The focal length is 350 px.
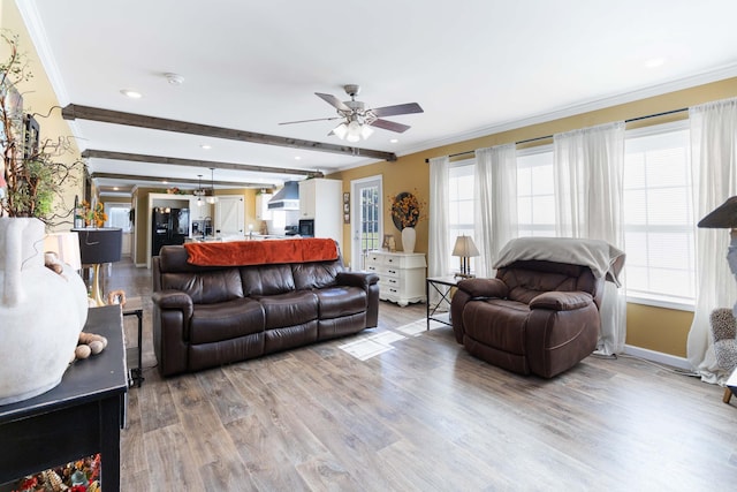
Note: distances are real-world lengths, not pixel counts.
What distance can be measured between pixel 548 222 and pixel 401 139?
2383mm

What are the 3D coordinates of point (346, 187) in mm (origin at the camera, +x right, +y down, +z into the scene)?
(-467, -1222, 7352)

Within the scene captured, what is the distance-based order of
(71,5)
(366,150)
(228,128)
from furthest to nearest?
(366,150)
(228,128)
(71,5)

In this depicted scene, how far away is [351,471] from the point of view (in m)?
1.82

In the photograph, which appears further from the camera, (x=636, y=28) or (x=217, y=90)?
(x=217, y=90)

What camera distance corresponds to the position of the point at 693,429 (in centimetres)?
218

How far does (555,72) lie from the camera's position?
9.64 ft

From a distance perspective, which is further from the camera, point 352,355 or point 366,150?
point 366,150

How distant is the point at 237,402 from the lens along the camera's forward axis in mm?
2523

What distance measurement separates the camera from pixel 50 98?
2.92 metres

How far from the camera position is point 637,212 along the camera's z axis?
134 inches

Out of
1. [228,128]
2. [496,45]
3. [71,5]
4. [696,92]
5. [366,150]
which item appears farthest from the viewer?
[366,150]

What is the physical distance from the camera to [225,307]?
10.8 ft

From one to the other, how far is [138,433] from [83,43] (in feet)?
8.66

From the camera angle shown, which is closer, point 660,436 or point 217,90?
point 660,436

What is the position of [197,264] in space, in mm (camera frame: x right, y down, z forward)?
(-1735, 187, 3584)

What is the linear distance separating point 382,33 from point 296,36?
0.58 m

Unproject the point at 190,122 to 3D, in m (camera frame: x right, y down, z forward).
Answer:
(-2.18, -1.51, 4.32)

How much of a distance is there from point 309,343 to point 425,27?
9.85ft

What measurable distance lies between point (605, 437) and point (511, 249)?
2074 mm

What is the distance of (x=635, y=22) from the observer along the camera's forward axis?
2.22 m

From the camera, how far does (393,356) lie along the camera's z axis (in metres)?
3.39

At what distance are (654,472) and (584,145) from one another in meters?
2.93
